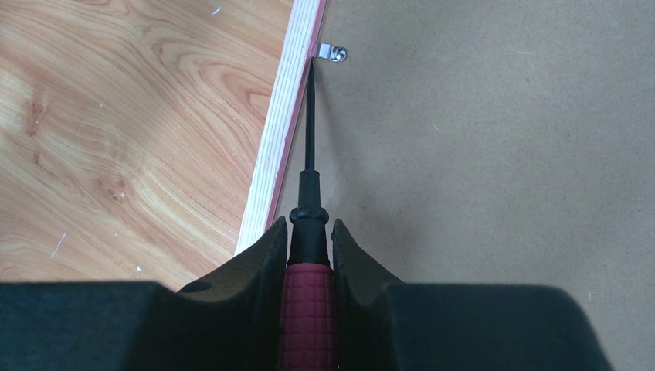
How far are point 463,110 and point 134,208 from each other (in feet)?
0.69

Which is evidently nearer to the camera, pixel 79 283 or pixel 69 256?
pixel 79 283

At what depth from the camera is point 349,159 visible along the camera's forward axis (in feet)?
0.58

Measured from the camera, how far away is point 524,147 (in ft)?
0.51

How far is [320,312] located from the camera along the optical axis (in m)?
0.10

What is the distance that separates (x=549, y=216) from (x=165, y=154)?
0.22 metres

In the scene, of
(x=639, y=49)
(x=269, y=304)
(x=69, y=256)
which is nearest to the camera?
(x=269, y=304)

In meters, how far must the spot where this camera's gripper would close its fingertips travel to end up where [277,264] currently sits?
0.04

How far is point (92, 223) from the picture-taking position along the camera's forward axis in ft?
0.76

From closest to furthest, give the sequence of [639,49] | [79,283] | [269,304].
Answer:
[79,283], [269,304], [639,49]

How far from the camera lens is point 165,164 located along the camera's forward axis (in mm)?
215

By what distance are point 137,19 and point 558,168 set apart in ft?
0.86

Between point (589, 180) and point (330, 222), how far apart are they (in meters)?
0.12

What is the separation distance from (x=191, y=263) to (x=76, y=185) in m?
0.10

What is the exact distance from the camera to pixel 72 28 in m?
0.23

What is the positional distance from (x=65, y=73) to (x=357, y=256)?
0.840 feet

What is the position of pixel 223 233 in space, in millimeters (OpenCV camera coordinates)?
(-62, 31, 206)

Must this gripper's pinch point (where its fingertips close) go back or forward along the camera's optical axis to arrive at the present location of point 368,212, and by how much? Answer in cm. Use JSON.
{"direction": "forward", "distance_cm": 2.5}

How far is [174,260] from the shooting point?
8.45 inches

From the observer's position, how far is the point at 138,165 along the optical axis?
0.22 meters

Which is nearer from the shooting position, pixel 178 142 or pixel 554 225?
pixel 554 225

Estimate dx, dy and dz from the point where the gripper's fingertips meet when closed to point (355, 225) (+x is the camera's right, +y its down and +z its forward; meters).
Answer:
(0.022, 0.002, 0.026)

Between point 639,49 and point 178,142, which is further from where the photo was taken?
point 178,142

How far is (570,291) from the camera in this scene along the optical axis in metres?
0.15

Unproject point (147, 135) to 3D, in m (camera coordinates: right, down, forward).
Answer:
(-0.117, -0.032, 0.218)

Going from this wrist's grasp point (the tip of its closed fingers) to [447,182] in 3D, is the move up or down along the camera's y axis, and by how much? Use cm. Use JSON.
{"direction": "up", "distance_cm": 2.0}

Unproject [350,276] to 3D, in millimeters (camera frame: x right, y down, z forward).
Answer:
(7, 23, 84)
